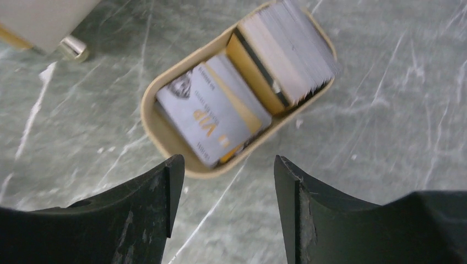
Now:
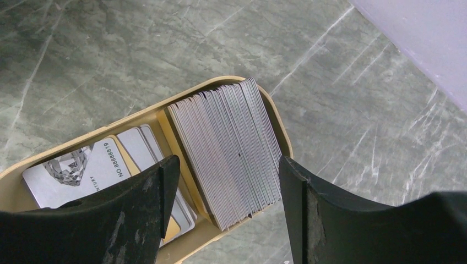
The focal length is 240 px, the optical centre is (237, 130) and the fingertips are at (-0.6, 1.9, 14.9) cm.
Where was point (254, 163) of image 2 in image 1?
[305, 51]
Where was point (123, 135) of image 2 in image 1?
[209, 61]
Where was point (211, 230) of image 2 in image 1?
[284, 116]
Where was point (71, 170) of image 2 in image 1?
[183, 88]
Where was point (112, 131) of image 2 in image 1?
[201, 59]
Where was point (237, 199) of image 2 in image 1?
[299, 79]
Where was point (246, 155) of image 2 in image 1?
[297, 47]
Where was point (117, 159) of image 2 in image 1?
[209, 77]
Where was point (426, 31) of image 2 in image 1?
out of view
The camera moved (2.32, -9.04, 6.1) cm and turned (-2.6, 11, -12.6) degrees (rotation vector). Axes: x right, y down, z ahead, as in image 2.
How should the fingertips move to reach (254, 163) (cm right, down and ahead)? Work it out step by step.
Match in image 1: (305, 51)
Lens distortion: small
With the camera's turn undone = (305, 51) rotated by (2.6, -11, 12.6) degrees = (274, 54)
Shift in y = 54 - 163 = -109 px
Pixels from centre = 54 - 130 = -76 px
Depth = (focal length × move down - pixels from centre × move ahead) / shift = (240 × (-9.04) - (-76) × 6.1) / (-109) = (-2169.6 - (-463.6)) / (-109) = -1706 / (-109) = 15.7 cm
Right of the camera = (x - centre x) × depth / focal length = (254 - 237) × 15.7 / 240 = 1.1 cm
Down from the camera = (y - centre y) × depth / focal length = (163 - 130) × 15.7 / 240 = 2.2 cm
Offset = (right, down, depth) - fingertips = (1.1, 2.2, 15.7) - (-0.6, 1.9, 14.9) = (1.7, 0.3, 0.8) cm
If I closed now, would that point be between the fingertips? yes
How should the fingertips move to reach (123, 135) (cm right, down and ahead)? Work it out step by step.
Match in image 1: (209, 61)
Lens distortion: small
With the camera's turn undone = (209, 61) rotated by (2.6, -11, 12.6) degrees = (178, 36)
Shift in y = 36 - 135 = -99 px
Pixels from centre = 36 - 130 = -94 px
Depth = (focal length × move down - pixels from centre × move ahead) / shift = (240 × (-9.04) - (-94) × 6.1) / (-99) = (-2169.6 - (-573.4)) / (-99) = -1596.2 / (-99) = 16.1 cm
Right of the camera = (x - centre x) × depth / focal length = (123 - 237) × 16.1 / 240 = -7.6 cm
Down from the camera = (y - centre y) × depth / focal length = (135 - 130) × 16.1 / 240 = 0.3 cm
Offset = (right, down, depth) - fingertips = (-7.6, 0.3, 16.1) - (-0.6, 1.9, 14.9) = (-7.0, -1.6, 1.2) cm
If I closed now, would that point be between the fingertips? no
